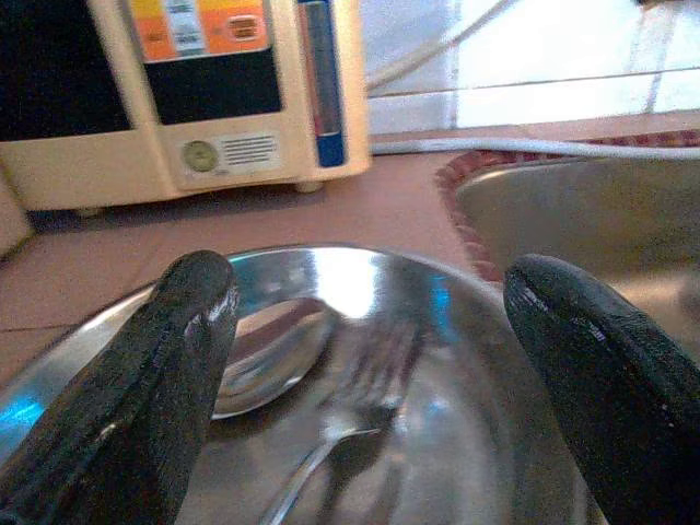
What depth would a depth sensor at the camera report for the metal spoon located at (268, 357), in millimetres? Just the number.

164

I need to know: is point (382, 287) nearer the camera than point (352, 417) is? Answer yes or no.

No.

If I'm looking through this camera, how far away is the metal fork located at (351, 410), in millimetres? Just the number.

152

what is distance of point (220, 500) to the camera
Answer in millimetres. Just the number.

125

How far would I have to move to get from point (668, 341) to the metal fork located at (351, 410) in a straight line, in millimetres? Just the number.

106

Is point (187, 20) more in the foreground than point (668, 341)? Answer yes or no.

No.

